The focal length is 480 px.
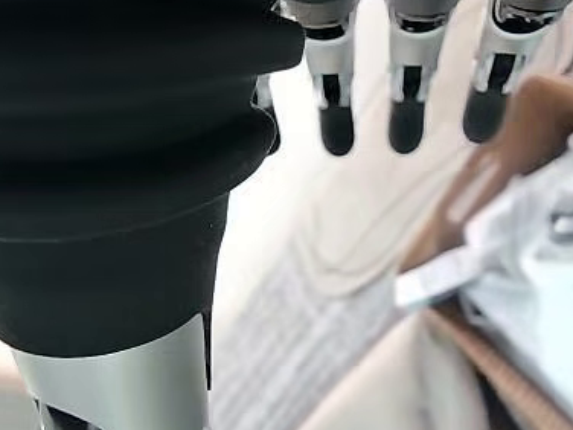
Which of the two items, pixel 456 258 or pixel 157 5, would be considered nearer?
pixel 157 5

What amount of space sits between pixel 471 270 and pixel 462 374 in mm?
106

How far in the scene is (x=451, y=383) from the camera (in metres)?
0.443

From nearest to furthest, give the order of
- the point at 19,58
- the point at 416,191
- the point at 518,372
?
1. the point at 19,58
2. the point at 518,372
3. the point at 416,191

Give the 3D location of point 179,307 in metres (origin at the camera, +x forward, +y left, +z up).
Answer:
(0.064, 0.014, -0.012)

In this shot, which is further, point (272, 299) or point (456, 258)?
point (272, 299)

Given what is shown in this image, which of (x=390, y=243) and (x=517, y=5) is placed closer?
(x=517, y=5)

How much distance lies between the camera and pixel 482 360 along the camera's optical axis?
1.356ft

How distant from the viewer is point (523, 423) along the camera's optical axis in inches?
16.19

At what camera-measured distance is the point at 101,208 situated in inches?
2.03

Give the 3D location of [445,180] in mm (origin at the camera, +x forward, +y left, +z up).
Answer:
(866, -298, 64)

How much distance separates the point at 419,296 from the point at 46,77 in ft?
1.620

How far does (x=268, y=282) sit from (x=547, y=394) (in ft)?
2.899

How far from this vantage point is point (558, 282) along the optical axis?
1.274 ft

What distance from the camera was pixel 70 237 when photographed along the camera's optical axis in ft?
0.171

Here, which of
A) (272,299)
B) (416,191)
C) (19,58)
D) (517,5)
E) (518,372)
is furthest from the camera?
(272,299)

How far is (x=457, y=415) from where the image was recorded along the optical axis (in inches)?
16.34

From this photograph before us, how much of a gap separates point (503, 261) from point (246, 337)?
0.888m

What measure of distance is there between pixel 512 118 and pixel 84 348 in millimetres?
556

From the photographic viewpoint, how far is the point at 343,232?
105.5 cm

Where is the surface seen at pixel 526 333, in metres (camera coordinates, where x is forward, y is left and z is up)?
(0.412, -0.223, -0.108)

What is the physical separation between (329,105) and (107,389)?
117 mm

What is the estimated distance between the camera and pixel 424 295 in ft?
1.633
